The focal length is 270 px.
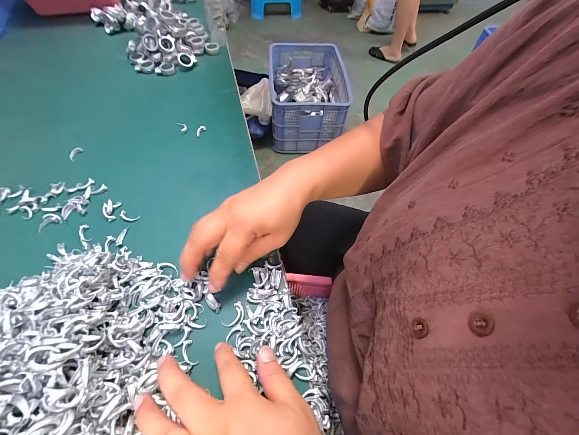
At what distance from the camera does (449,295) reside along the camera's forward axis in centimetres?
17.7

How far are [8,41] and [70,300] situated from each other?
60.0 cm

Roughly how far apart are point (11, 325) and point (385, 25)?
261.4 centimetres

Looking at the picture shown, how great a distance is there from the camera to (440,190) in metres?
0.200

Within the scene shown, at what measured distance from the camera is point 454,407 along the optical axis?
151mm

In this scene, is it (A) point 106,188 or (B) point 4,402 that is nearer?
(B) point 4,402

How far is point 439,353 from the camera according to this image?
167mm

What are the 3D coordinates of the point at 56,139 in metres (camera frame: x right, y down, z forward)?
(-0.331, -0.112, 0.383)

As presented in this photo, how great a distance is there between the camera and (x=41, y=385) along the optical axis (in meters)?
0.190

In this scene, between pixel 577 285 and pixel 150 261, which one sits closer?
pixel 577 285

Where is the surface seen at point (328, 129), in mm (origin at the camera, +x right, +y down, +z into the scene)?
(181, -409, 1255)

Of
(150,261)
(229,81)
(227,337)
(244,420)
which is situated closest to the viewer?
(244,420)

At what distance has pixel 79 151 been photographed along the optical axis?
1.215ft

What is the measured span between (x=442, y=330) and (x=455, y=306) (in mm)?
17

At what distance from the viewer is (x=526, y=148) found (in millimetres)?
164

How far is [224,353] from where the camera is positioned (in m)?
0.226

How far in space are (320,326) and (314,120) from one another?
99.7cm

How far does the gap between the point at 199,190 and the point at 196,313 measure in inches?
6.31

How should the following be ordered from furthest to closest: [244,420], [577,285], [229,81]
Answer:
[229,81], [244,420], [577,285]

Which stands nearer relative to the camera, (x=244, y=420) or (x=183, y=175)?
(x=244, y=420)

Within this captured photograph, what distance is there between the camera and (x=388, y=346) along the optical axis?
206 mm

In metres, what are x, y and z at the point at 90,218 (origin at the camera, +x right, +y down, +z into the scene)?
(-0.236, 0.001, 0.319)

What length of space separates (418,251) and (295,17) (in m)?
2.561
